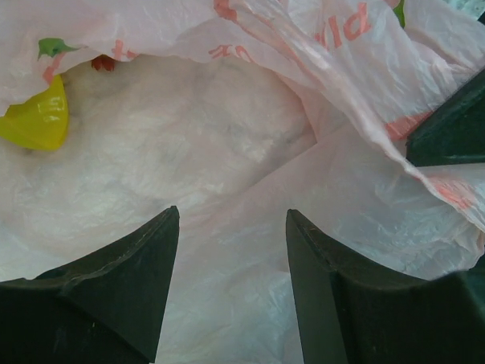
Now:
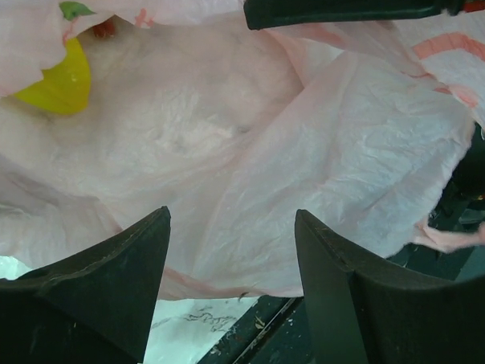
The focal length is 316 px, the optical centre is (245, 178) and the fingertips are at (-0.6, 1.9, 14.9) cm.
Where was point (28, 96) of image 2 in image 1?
[2, 130]
